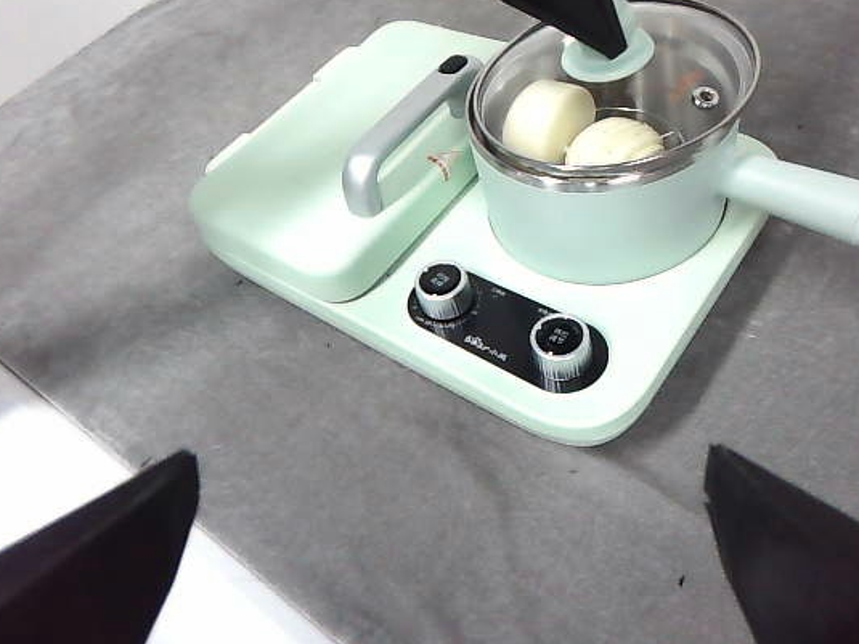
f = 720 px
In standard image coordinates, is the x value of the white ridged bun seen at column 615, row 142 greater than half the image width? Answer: yes
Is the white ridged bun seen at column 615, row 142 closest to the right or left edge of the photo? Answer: right
